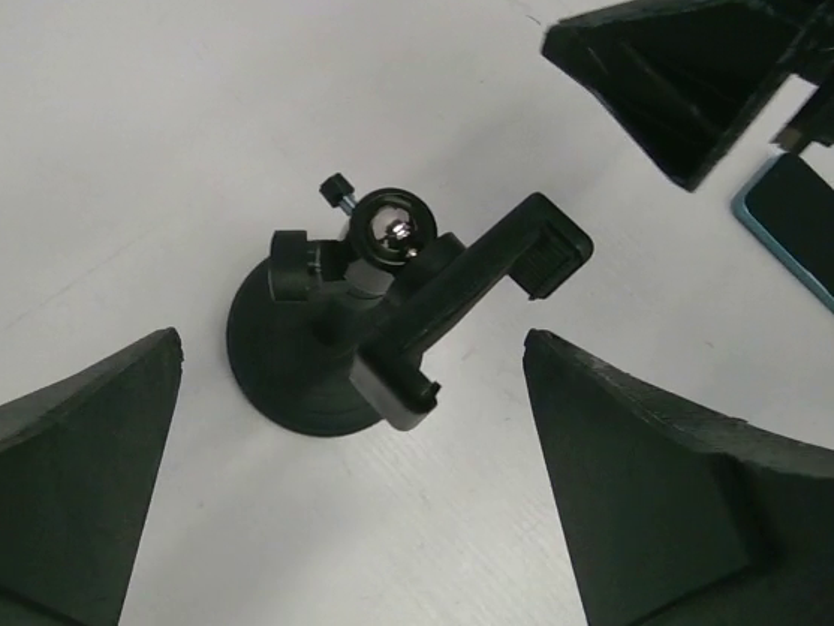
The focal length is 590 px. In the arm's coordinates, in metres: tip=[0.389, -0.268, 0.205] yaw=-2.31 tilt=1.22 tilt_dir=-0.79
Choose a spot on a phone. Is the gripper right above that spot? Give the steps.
Phone: at (785, 205)
Where the gripper would land: (351, 343)
Gap right in the picture ~ 0.327 m
Gap up in the picture ~ 0.145 m
Picture right, in the arm's axes = (cos(yaw), sin(yaw)) = (cos(-2.31), sin(-2.31)) = (-0.674, -0.739)
Picture up, in the arm's axes = (-sin(yaw), cos(yaw)) = (0.739, -0.674)
Move = gap right * picture right + gap up * picture up = 0.327 * (-0.674, -0.739) + 0.145 * (0.739, -0.674) = (-0.113, -0.339) m
Target = tip + move = (0.389, -0.268) + (-0.113, -0.339) = (0.276, -0.607) m
Distance to move = sqrt((-0.113)**2 + (-0.339)**2) = 0.357 m
Lined up (within 0.02 m)? 0.357 >= 0.02, so no
